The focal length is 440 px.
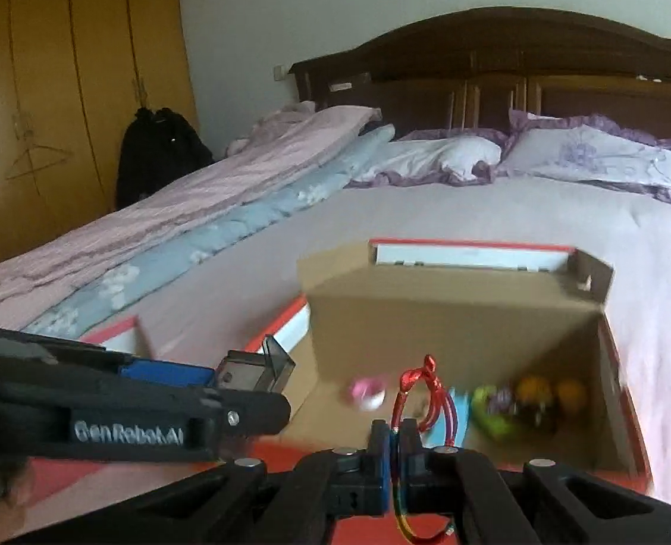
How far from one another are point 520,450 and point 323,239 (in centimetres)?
80.1

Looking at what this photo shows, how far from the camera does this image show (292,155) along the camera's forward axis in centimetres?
152.9

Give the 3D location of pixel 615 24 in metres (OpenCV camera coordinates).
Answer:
(1.048, -1.034, 1.296)

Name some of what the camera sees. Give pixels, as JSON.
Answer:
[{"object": "red knotted cord ornament", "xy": [432, 385]}]

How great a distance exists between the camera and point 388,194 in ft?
4.68

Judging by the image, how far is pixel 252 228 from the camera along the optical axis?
129.4 cm

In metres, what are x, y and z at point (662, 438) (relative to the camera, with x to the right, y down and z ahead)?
(0.335, 0.164, 0.343)

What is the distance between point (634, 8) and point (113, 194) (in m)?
2.79

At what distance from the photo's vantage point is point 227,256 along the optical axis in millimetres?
1139

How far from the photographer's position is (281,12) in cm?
215.5

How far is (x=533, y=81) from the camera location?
1.56 m

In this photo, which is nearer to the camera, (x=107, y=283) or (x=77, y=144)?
(x=107, y=283)

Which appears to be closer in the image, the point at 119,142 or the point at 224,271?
the point at 224,271

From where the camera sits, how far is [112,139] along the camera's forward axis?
233.6 cm

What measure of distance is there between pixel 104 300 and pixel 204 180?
0.56 metres

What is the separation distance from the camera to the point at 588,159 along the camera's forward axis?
1.31 m

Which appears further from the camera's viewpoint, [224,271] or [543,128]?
[543,128]

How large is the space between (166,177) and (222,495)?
2674 millimetres
